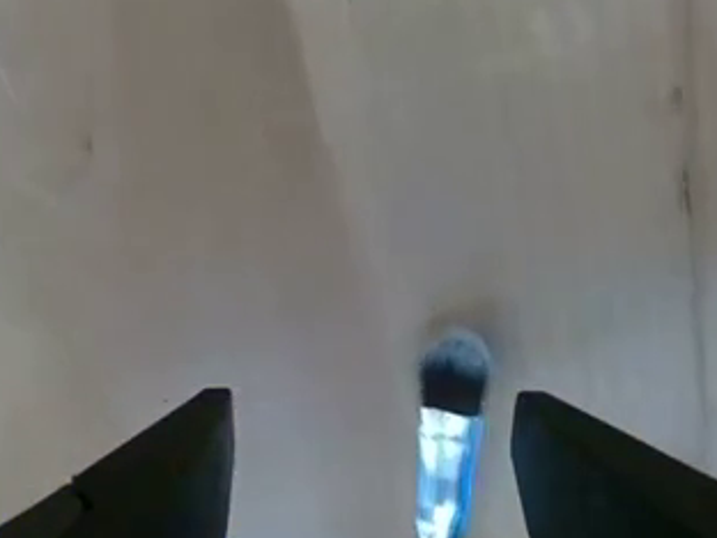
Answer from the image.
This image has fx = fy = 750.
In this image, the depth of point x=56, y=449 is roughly 12.8 centimeters.
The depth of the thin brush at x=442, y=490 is 12.8 centimeters.
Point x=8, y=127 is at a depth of 10.1 centimeters.
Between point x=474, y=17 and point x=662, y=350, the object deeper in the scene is point x=662, y=350.
